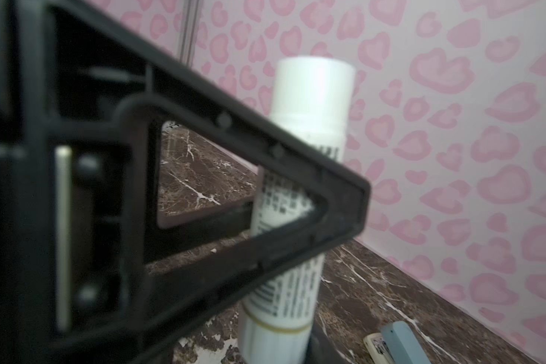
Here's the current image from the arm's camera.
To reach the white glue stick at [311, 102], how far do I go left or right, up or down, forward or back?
right 0.021 m; up 0.073 m; forward 0.006 m
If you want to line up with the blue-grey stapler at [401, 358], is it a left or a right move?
right
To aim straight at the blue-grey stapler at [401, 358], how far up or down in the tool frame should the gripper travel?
down 0.284 m
